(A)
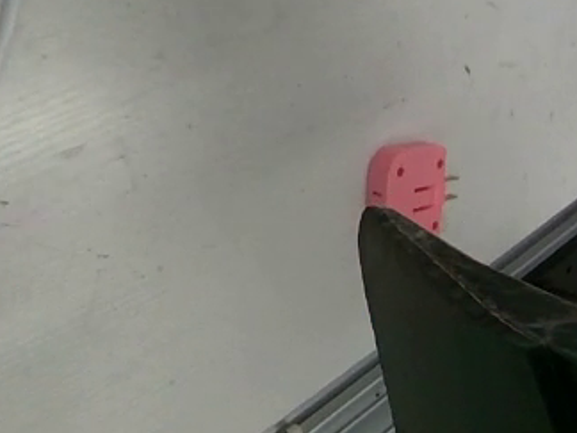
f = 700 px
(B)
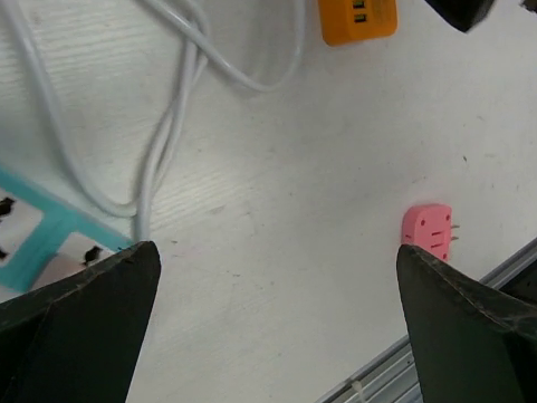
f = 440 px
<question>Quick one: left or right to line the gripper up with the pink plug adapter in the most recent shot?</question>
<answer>right</answer>
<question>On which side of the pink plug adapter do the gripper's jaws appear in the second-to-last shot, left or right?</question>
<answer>left</answer>
